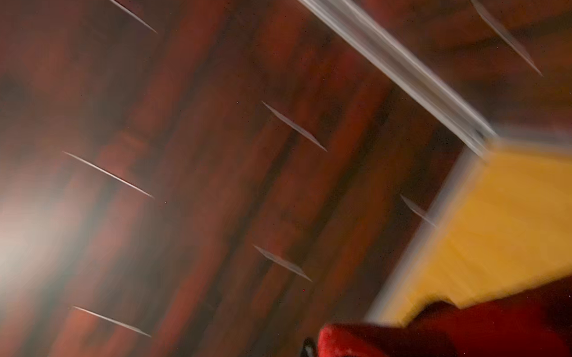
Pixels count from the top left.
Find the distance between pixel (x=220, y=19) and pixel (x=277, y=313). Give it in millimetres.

535 millimetres

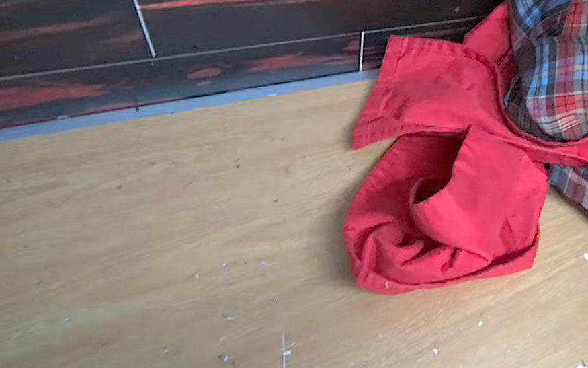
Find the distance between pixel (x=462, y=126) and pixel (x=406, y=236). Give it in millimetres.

138 millimetres

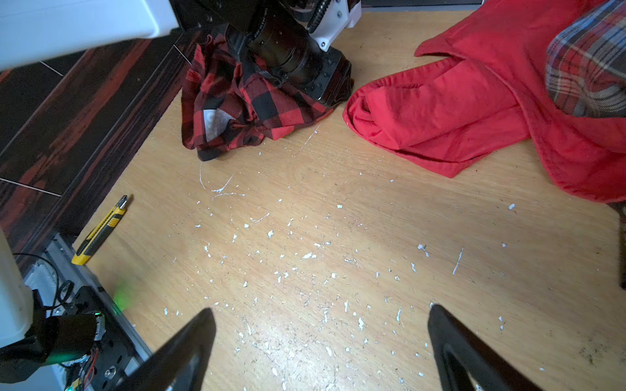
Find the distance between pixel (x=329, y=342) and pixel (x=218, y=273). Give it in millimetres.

195 millimetres

